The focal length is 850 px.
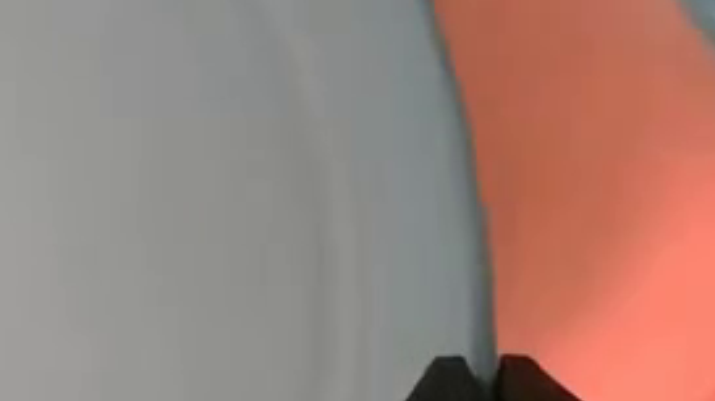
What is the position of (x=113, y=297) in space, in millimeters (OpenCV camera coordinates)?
(-44, 18, 155)

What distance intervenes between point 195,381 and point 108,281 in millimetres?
24

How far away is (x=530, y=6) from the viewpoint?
0.172 m

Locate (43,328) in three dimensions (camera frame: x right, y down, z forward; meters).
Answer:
(-0.059, 0.024, 0.161)

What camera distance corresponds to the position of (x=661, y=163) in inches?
6.61

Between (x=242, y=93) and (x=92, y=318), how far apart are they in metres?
0.053

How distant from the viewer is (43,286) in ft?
0.523

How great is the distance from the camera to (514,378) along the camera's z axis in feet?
0.315

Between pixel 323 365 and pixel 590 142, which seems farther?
pixel 590 142

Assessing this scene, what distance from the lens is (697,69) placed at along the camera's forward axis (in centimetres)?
16.0

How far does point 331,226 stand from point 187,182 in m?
0.028

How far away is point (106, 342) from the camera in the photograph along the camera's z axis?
0.156 m

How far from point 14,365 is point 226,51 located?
0.077m

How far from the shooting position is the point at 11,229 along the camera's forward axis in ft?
0.524

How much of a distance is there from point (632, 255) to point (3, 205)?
0.124 m

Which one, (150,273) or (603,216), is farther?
(603,216)

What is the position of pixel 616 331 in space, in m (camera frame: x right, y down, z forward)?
(0.057, 0.029, 0.181)

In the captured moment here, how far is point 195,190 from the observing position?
0.145m

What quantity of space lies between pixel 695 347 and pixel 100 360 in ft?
0.393

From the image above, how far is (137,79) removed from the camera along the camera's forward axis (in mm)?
144
